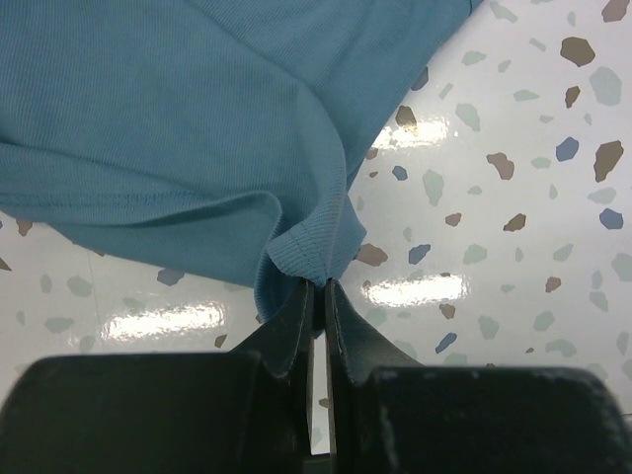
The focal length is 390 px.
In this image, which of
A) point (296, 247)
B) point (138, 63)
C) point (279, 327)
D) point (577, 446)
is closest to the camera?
point (577, 446)

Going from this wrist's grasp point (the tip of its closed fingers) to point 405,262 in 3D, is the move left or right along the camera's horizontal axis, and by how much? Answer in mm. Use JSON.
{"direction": "right", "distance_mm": 51}

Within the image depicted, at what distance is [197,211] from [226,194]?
0.74 inches

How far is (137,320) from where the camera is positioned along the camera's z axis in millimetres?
234

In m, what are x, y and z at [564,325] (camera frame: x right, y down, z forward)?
(0.149, 0.051, 0.239)

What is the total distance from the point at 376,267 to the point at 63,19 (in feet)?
0.733

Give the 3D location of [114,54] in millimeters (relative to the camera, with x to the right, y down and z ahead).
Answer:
(-117, -105, 214)

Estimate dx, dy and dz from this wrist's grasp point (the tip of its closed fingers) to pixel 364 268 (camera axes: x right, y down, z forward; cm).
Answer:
(2.6, -0.3, 8.5)

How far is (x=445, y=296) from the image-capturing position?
0.776 feet

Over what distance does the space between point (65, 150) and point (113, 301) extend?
9.0cm

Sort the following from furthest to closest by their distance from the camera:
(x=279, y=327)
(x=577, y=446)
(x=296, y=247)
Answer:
(x=296, y=247) → (x=279, y=327) → (x=577, y=446)

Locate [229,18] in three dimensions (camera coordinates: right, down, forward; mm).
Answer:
(-54, -129, 221)

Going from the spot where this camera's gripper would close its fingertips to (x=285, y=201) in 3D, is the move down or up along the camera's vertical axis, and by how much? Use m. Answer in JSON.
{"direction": "up", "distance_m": 0.041}

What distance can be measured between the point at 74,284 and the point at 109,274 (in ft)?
0.073

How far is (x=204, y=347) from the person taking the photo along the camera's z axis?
0.236 meters

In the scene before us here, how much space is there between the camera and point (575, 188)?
0.764 feet

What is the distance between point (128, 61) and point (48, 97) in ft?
0.155

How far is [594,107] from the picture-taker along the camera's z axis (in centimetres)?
23.0

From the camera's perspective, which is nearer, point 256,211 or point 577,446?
point 577,446

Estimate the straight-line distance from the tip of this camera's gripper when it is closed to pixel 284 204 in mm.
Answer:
86

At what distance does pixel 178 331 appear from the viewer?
0.772ft

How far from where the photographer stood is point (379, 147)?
23.0 cm

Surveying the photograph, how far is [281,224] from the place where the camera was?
22.1 cm

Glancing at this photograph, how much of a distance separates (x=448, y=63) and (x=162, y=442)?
247mm

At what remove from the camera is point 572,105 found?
0.229 m

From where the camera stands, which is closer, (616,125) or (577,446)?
(577,446)

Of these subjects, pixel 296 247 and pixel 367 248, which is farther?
pixel 367 248
